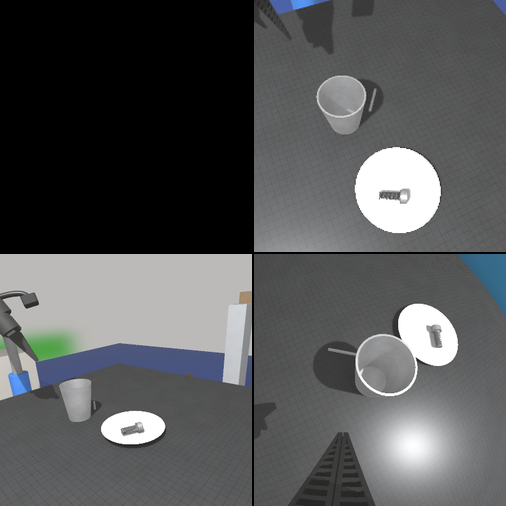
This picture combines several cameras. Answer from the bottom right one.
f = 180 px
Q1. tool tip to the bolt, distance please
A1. From the end effector fingertips to the bolt it is 31.6 centimeters.

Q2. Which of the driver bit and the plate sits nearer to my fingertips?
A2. Of the driver bit and the plate, the fingers are closer to the driver bit.

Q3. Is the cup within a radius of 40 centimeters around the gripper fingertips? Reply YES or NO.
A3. YES

